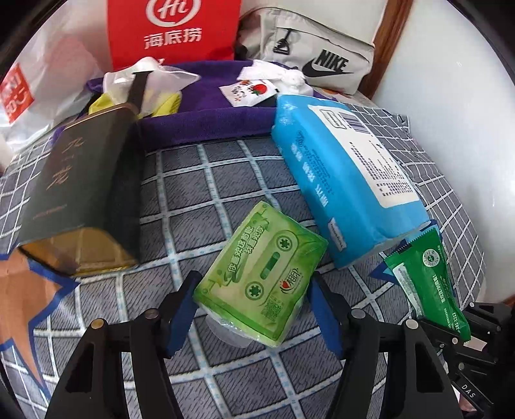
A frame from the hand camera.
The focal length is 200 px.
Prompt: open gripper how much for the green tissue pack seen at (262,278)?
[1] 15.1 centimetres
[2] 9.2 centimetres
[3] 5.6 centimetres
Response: [3]

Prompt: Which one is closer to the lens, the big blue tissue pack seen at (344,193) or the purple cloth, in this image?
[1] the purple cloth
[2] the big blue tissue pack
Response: [2]

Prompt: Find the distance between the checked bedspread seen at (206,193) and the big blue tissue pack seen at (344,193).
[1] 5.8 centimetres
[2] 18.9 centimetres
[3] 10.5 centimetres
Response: [3]

